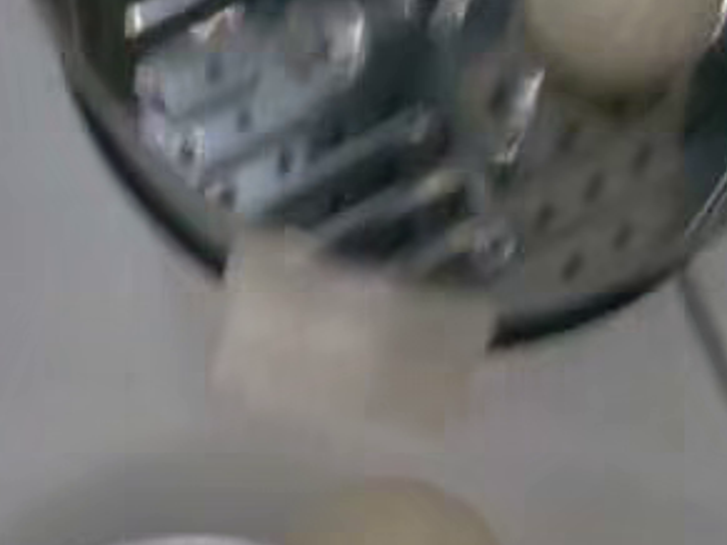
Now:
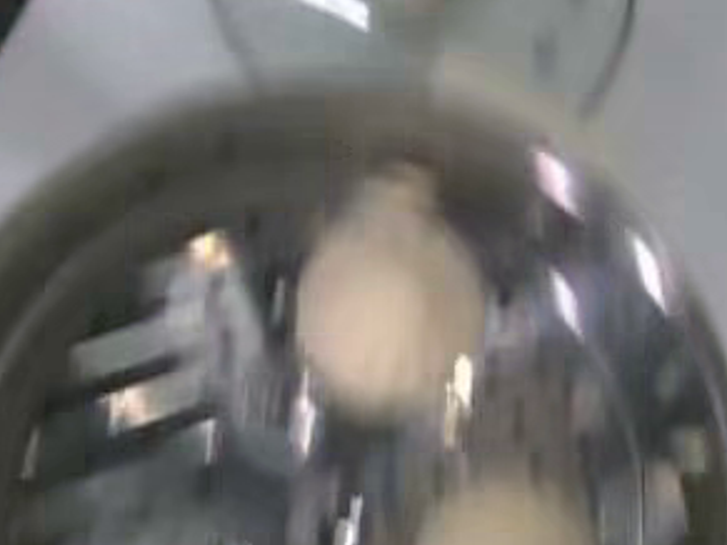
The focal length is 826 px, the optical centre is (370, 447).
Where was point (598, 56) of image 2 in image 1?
out of view
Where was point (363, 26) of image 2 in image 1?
out of view
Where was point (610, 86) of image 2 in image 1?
out of view
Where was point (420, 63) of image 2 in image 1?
out of view
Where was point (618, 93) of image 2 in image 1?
out of view
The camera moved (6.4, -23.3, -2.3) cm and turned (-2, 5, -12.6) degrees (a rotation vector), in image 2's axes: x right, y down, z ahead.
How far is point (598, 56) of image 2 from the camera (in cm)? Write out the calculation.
Same point in image 1: out of view, so can't triangulate
Depth by eye ≈ 52.9 cm
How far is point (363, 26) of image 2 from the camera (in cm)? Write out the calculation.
Same point in image 1: out of view, so can't triangulate
Depth by eye ≈ 49.9 cm
